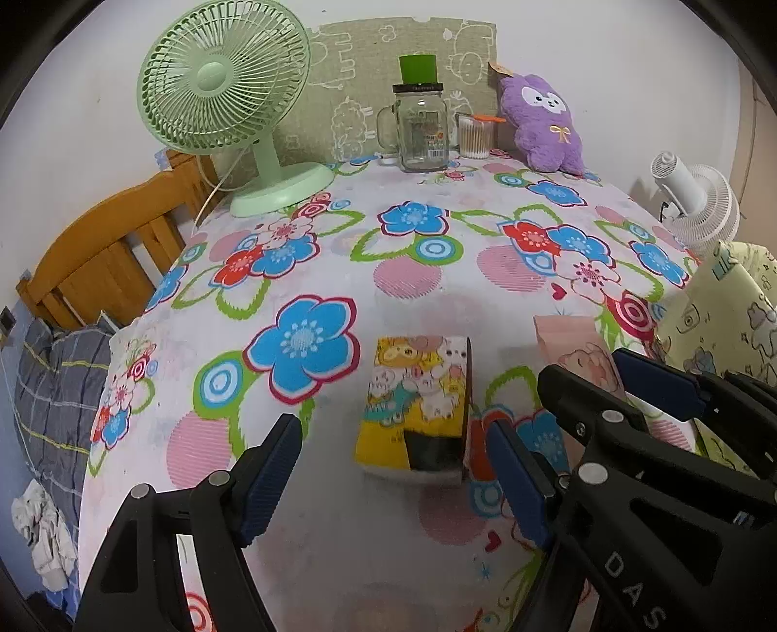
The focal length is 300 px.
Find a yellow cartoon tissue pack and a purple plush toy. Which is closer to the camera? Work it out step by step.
Yellow cartoon tissue pack: at (413, 417), depth ≈ 12.9 cm
Purple plush toy: at (548, 139), depth ≈ 34.9 cm
Compare the depths: 12.9 < 34.9
Closer to the camera: yellow cartoon tissue pack
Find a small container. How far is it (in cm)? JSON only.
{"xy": [476, 128], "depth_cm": 38.8}
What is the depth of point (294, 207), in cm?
36.0
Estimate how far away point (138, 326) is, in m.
0.24
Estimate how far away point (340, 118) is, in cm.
41.9
